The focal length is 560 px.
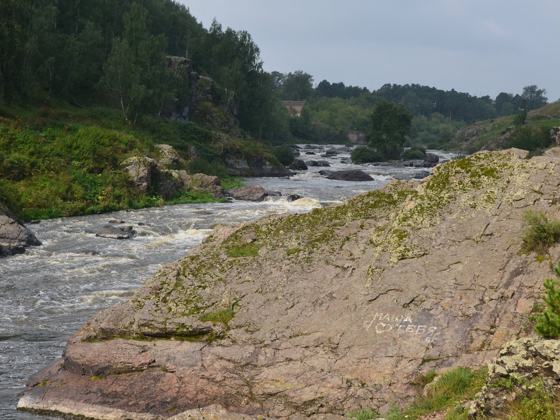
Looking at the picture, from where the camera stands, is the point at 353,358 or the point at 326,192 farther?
the point at 326,192

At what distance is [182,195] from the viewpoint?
45.1 metres

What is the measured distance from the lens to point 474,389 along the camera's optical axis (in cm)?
844

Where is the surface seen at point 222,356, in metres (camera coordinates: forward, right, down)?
(10.44, -1.09, 2.77)

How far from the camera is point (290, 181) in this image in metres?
61.0

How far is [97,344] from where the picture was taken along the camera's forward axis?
36.9 ft

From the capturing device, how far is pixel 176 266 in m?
12.9

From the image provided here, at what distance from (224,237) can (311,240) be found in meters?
2.29

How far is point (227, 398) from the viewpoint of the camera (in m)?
9.98

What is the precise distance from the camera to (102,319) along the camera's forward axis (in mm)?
11816

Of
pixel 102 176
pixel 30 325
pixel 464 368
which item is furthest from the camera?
pixel 102 176

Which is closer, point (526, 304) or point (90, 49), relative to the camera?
point (526, 304)

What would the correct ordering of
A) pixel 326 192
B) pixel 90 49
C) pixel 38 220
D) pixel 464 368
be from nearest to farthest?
pixel 464 368 < pixel 38 220 < pixel 326 192 < pixel 90 49

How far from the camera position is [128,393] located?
10.5m

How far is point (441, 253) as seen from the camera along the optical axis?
11.2 m

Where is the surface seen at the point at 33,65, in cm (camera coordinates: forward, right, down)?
(5577, -2503, -1468)

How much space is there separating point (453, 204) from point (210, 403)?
6.42 metres

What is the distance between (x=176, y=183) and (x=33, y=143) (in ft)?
37.6

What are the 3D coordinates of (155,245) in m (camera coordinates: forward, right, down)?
(28.41, -6.41, 1.85)

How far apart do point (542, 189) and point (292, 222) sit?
17.5 feet

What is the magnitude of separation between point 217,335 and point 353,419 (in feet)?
12.9

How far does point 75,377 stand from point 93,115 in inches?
2156
